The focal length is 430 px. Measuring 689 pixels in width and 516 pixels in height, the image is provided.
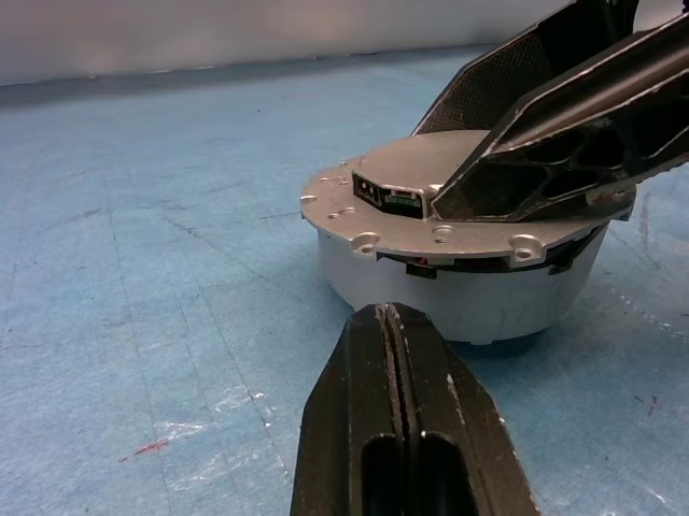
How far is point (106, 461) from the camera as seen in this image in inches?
3.89

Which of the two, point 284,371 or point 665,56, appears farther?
point 284,371

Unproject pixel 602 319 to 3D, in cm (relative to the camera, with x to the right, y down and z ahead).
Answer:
(8.6, 2.0, 14.1)

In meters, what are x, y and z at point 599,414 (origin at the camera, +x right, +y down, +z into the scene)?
(0.066, 0.040, 0.110)

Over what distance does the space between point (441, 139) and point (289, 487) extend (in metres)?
0.109

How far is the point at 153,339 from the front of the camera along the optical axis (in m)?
0.132

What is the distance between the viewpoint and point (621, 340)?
0.132 m

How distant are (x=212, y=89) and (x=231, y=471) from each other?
391 millimetres

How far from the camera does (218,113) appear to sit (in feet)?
1.113

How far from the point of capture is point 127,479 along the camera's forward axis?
9.5cm

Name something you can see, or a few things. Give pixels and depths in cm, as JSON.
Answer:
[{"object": "motor housing", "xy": [431, 285], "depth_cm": 10.3}]

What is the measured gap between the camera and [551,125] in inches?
3.37

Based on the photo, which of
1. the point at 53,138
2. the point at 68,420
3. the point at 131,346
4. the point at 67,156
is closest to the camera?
the point at 68,420

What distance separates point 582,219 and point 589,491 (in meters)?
0.060

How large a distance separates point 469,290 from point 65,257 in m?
0.158

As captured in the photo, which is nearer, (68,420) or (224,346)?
(68,420)

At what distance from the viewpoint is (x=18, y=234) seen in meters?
0.184

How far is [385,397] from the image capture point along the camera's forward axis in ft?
0.216
